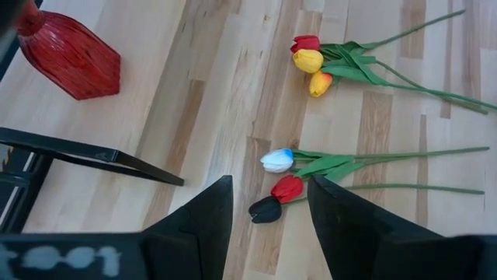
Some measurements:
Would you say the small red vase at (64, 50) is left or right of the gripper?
Left.
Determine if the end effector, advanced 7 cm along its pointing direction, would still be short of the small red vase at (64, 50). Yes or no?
Yes.
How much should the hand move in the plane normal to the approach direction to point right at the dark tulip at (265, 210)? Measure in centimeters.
Right by 1 cm, down by 15 cm.
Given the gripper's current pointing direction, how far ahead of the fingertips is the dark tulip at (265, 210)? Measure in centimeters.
20 cm.
